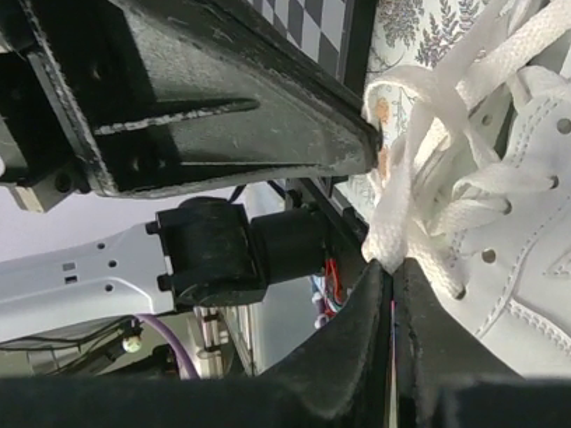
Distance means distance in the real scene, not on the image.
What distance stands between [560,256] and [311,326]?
55.9cm

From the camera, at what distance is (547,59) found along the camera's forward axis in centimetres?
13.9

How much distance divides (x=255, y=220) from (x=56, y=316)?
0.170 m

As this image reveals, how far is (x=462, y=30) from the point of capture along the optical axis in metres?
0.307

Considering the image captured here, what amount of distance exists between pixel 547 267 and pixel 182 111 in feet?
0.361

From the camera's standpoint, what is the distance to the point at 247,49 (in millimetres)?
168

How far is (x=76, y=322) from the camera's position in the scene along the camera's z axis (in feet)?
1.612

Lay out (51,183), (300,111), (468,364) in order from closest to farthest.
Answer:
(468,364), (300,111), (51,183)

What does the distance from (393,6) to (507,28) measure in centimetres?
25.1

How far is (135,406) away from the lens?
3.6 centimetres

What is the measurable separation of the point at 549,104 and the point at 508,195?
0.98 inches

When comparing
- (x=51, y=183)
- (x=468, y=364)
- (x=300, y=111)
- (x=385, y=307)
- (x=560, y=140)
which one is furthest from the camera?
(x=51, y=183)

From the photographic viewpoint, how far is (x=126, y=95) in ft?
0.625

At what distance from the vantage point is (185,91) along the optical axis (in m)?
0.181

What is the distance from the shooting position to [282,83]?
0.166 meters

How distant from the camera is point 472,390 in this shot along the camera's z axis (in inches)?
1.29

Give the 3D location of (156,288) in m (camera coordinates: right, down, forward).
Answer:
(-0.095, 0.056, 0.487)

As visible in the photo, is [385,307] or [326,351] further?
[385,307]

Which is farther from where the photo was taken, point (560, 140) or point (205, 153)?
point (205, 153)

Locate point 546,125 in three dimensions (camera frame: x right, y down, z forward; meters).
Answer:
(0.065, -0.022, 0.142)

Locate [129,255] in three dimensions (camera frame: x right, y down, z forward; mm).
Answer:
(-116, 31, 493)

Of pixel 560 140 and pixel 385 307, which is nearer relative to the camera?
pixel 385 307

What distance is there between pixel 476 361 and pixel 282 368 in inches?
1.04
